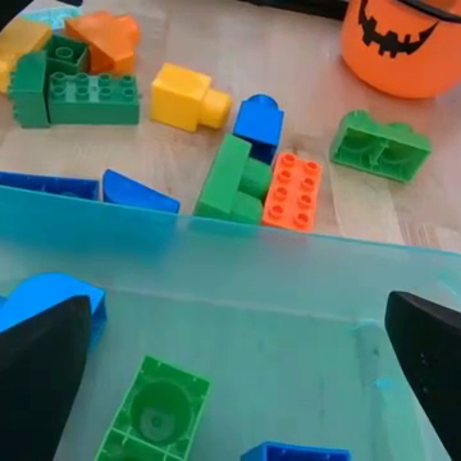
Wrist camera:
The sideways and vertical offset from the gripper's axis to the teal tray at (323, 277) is 2.2 inches to the right and 1.6 inches down.
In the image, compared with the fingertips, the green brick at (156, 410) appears lower.
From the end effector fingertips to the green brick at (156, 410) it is 3.7 inches.
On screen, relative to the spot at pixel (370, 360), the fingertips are higher.
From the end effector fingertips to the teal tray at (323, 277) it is 4.9 inches.
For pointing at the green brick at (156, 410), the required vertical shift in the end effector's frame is down.
